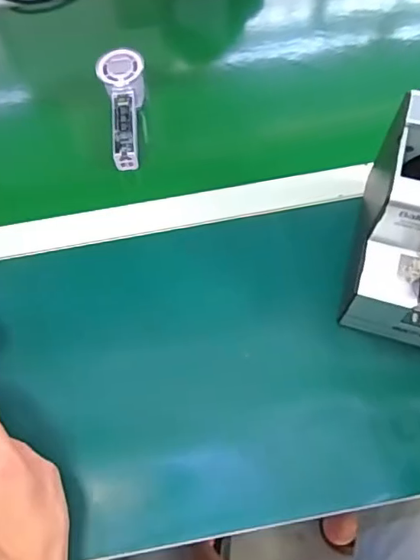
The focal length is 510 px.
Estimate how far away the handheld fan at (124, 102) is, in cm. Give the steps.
Endpoints: (119, 48), (123, 171)
Actual size ≈ 15.3 cm
Size in the image = √((123 − 119)² + (171 − 48)²) = 123 px
Distance = focal length × actual size ÷ size in the image = 510 × 15.3 ÷ 123 = 63.4 cm
